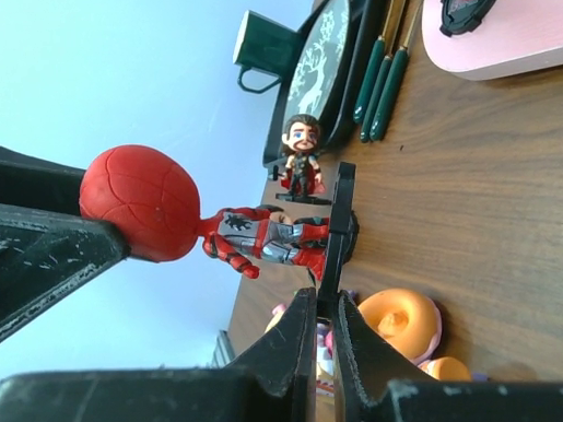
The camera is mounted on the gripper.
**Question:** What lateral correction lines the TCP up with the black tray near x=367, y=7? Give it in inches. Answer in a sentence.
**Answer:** The lateral shift required before the jaws line up with the black tray near x=367, y=7 is 1.6 inches right.

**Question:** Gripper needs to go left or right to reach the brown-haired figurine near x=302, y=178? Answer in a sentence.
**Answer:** The brown-haired figurine near x=302, y=178 is positioned to the gripper's left.

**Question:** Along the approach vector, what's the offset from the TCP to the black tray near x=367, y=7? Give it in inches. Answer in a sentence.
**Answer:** The remaining forward travel before the fingers are even with the black tray near x=367, y=7 is 15.2 inches.

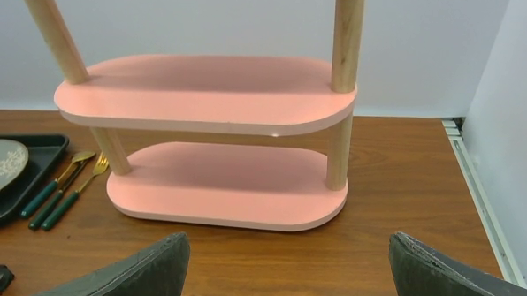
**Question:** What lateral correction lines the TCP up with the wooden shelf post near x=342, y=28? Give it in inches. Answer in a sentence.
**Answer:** The lateral shift required before the jaws line up with the wooden shelf post near x=342, y=28 is 2.2 inches right.

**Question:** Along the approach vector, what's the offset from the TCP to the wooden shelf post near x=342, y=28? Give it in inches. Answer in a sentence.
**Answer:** The remaining forward travel before the fingers are even with the wooden shelf post near x=342, y=28 is 11.5 inches.

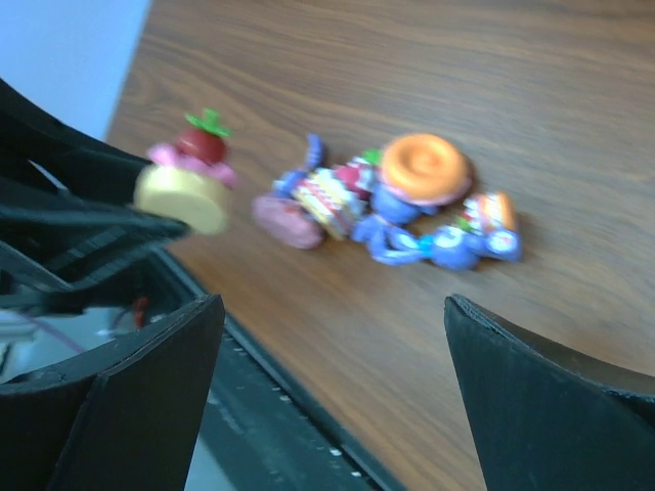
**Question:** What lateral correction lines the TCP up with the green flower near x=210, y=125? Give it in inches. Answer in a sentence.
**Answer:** The lateral shift required before the jaws line up with the green flower near x=210, y=125 is 2.9 inches left.

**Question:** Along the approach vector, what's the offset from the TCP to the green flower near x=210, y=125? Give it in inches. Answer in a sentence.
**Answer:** The remaining forward travel before the fingers are even with the green flower near x=210, y=125 is 5.1 inches.

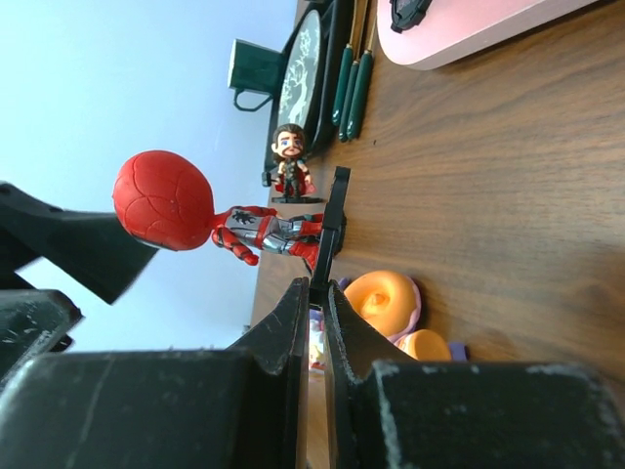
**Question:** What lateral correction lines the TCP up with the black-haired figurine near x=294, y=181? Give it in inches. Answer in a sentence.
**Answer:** The lateral shift required before the jaws line up with the black-haired figurine near x=294, y=181 is 1.2 inches left.

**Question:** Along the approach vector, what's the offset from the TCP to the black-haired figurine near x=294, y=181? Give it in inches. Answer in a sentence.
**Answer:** The remaining forward travel before the fingers are even with the black-haired figurine near x=294, y=181 is 10.7 inches.

